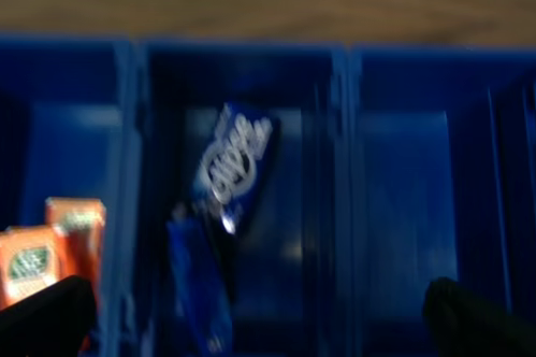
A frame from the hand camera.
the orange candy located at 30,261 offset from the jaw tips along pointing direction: 5.8 centimetres
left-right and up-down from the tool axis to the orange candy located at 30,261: Left 12.0 centimetres and down 5.1 centimetres
